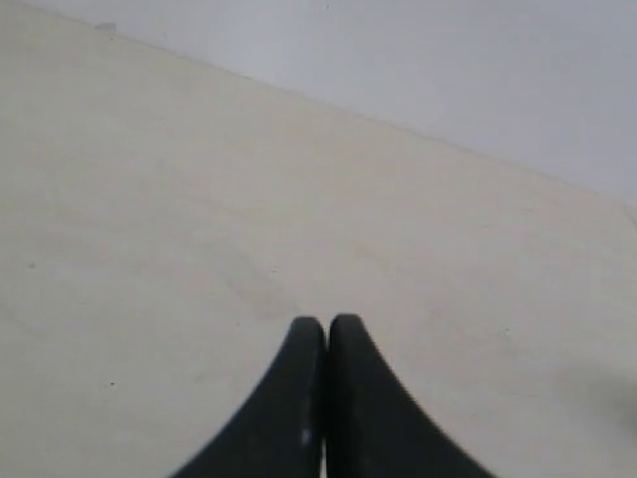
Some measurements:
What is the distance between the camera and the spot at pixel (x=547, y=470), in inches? Approximately 15 in.
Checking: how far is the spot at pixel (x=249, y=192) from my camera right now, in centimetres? Approximately 50 cm.
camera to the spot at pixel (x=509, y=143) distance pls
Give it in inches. Approximately 27 in.
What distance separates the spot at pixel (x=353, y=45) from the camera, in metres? Approximately 0.64 m.
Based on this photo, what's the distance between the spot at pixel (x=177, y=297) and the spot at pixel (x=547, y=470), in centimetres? Approximately 24 cm.
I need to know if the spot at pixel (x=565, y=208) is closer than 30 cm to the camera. No.
